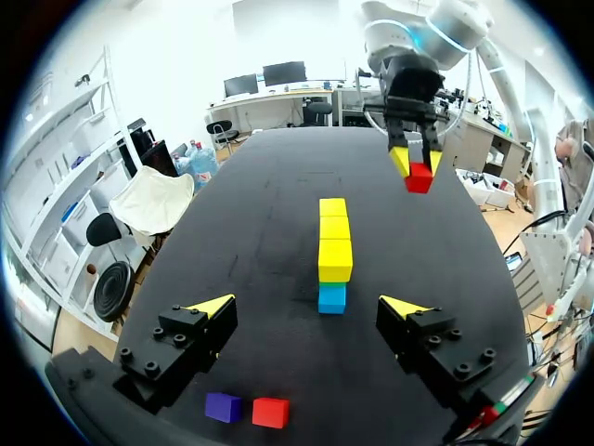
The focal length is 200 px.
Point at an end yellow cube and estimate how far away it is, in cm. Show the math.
Position in the image: (330, 206)
Edge pixels: (319, 207), (345, 206)
Apparent span = sqrt((345 - 319)^2 + (207 - 206)^2) = 26 px
Physical span ≈ 3.1 cm
Distance from the camera = focal length * physical span / apparent span = 200 * 3.1 / 26 = 23.8 cm
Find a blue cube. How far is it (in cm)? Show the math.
Position in the image: (332, 295)
Edge pixels: (318, 298), (345, 298)
Apparent span = 345 - 318 = 27 px
Physical span ≈ 3.0 cm
Distance from the camera = focal length * physical span / apparent span = 200 * 3.0 / 27 = 22.2 cm
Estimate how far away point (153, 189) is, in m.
1.10
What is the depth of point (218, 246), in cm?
31.2
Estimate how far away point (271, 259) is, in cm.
28.7
